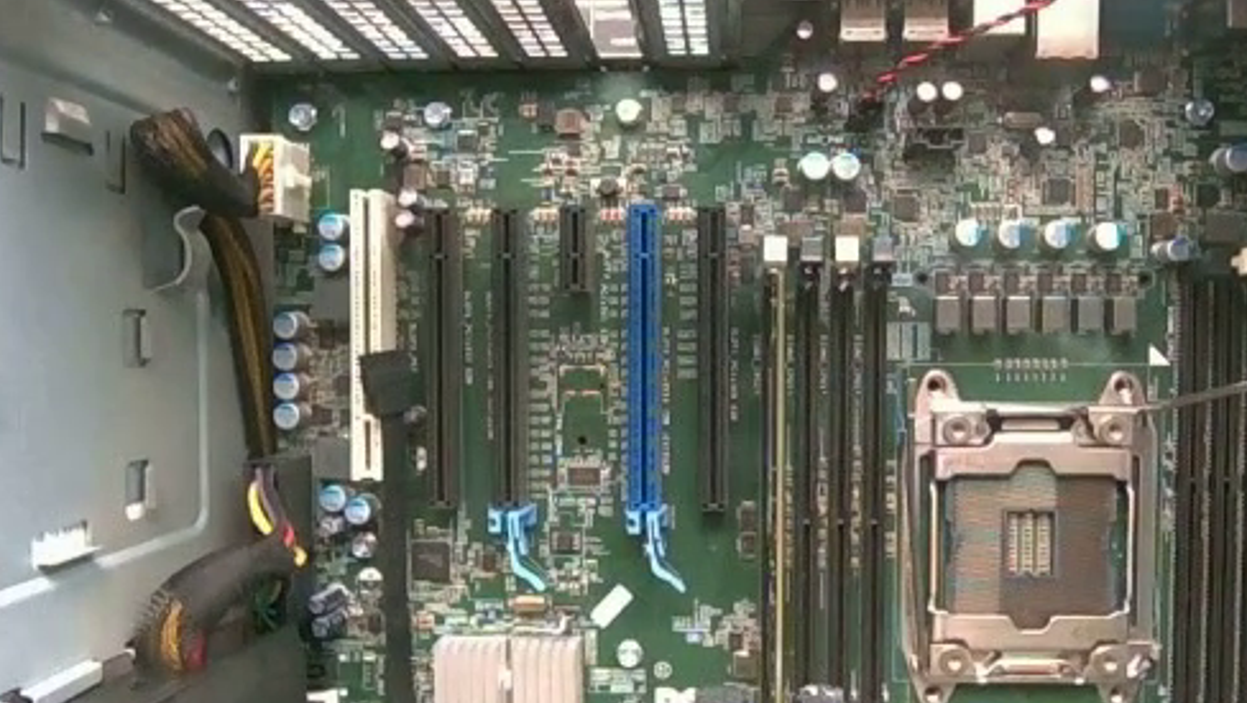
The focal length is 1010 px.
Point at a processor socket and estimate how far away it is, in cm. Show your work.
Location: (1028, 497)
Endpoints: (1028, 405), (1028, 683)
Apparent size = 683 - 405 = 278 px
Actual size ≈ 8.4 cm
Depth = focal length × actual size / apparent size = 1010 × 8.4 / 278 = 30.5 cm
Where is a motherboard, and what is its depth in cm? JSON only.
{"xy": [831, 379], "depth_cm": 30.3}
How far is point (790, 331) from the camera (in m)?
0.303
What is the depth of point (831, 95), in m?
0.299
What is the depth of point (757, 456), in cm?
30.5
